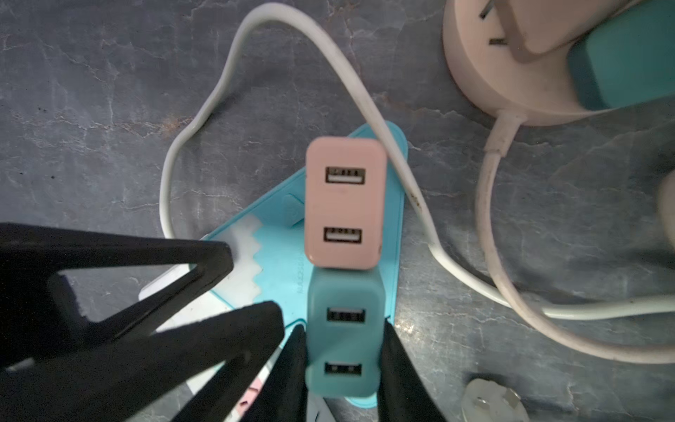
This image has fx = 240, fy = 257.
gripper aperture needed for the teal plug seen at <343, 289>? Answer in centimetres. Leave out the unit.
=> 2.5
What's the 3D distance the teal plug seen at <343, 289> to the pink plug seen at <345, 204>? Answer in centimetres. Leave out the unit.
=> 2.5
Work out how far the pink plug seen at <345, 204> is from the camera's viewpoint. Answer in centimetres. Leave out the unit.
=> 7.6
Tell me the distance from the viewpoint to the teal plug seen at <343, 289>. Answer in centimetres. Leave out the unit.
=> 7.6
